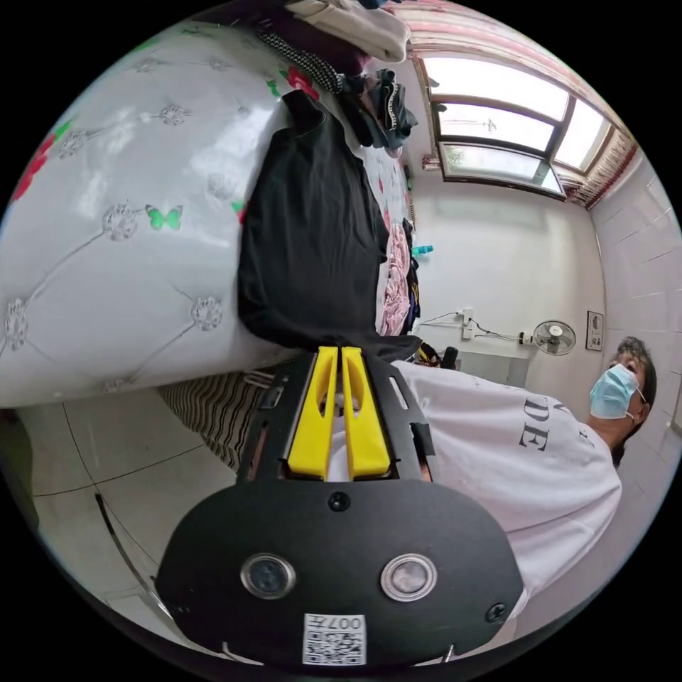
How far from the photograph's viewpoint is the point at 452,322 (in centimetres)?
181.3

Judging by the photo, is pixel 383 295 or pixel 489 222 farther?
pixel 489 222

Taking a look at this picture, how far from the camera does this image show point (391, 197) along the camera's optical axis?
938mm

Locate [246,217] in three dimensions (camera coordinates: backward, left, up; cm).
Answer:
(-18.6, 11.0, 14.7)

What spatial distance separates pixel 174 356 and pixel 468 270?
2.254m

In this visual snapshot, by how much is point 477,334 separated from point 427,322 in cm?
53.4

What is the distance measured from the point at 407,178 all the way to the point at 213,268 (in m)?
2.589

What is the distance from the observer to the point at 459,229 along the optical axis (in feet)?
5.501

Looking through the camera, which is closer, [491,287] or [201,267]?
[201,267]

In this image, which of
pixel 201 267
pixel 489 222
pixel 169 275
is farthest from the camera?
pixel 489 222

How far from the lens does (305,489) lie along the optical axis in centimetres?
4.8

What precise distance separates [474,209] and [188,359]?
2.559 meters

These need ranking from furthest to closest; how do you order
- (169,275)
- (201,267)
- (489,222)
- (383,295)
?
(489,222) > (383,295) > (201,267) > (169,275)

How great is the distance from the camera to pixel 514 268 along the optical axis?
58.26 inches

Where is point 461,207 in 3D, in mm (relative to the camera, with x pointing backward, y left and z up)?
(-1611, -1280, 1499)

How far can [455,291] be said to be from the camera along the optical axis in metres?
1.786

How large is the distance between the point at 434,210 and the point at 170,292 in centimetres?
245.7

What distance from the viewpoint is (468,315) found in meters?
1.717

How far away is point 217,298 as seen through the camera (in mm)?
169

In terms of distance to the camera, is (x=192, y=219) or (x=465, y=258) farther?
(x=465, y=258)

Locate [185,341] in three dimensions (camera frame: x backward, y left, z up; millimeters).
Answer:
(-144, 138, 5)

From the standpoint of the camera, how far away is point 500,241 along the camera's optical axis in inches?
59.12

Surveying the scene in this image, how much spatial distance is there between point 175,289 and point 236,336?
0.080 m
